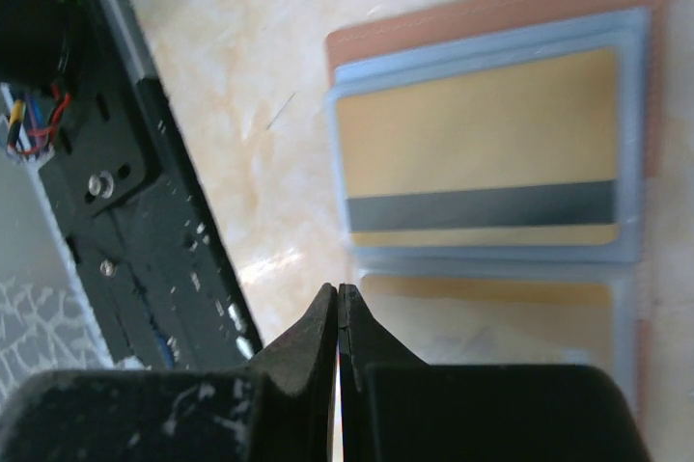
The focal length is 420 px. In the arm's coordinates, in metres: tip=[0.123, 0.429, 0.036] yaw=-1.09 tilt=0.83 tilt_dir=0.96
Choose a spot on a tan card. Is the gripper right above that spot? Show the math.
Tan card: pixel (478, 124)
Spot straight below the gripper: (367, 276)
Error right in the picture ≈ 0.044 m
Error up in the picture ≈ 0.057 m
Picture right, in the arm's axes = (cos(yaw), sin(yaw)) = (cos(-1.09), sin(-1.09)) = (0.462, -0.887)
Picture up, in the arm's axes = (-sin(yaw), cos(yaw)) = (0.887, 0.462)
Move = error right · picture right + error up · picture up = 0.044 · (0.462, -0.887) + 0.057 · (0.887, 0.462) = (0.071, -0.013) m
Goal = tip + move = (0.123, 0.429) + (0.071, -0.013) = (0.194, 0.416) m
Length of the move = √(0.071² + (-0.013)²) = 0.072 m
Lined up (within 0.02 m)? 0.072 ≥ 0.02, so no
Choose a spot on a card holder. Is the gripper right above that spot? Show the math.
Card holder: pixel (631, 145)
Spot straight below the gripper: (367, 276)
Error right in the picture ≈ 0.085 m
Error up in the picture ≈ 0.050 m
Picture right, in the arm's axes = (cos(yaw), sin(yaw)) = (cos(-1.09), sin(-1.09)) = (0.462, -0.887)
Picture up, in the arm's axes = (-sin(yaw), cos(yaw)) = (0.887, 0.462)
Move = error right · picture right + error up · picture up = 0.085 · (0.462, -0.887) + 0.050 · (0.887, 0.462) = (0.084, -0.052) m
Goal = tip + move = (0.123, 0.429) + (0.084, -0.052) = (0.207, 0.377) m
Length of the move = √(0.084² + (-0.052)²) = 0.099 m
Lined up (within 0.02 m)? 0.099 ≥ 0.02, so no
